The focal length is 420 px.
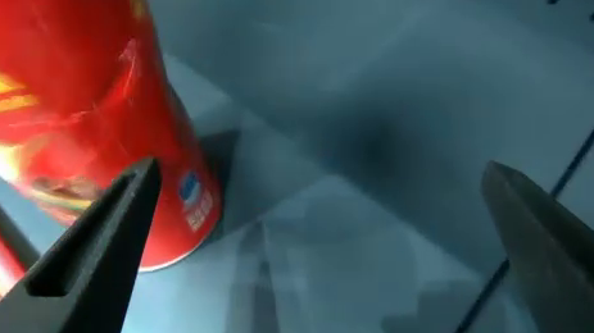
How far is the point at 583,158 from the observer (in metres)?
0.23

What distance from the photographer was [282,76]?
0.871 feet

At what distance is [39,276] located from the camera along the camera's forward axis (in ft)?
0.26

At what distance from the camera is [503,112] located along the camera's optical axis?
0.25 m

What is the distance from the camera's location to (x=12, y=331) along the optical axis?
6.8 cm

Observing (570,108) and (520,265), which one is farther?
(570,108)

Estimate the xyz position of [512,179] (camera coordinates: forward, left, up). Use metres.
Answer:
(0.106, -0.055, -0.003)

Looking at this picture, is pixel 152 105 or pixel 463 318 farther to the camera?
pixel 463 318

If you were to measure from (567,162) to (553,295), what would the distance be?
169 millimetres

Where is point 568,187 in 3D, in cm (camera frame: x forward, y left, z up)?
(21.7, -14.1, -1.1)

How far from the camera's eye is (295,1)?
308mm

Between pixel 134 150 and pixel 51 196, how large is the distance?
32 mm

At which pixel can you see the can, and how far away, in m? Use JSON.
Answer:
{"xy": [78, 95], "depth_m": 0.115}

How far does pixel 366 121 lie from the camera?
0.24 meters

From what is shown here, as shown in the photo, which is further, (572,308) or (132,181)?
(132,181)

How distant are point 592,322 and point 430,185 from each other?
0.475 feet

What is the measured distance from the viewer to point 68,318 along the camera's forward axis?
0.231ft

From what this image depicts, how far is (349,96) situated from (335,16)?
0.08 metres
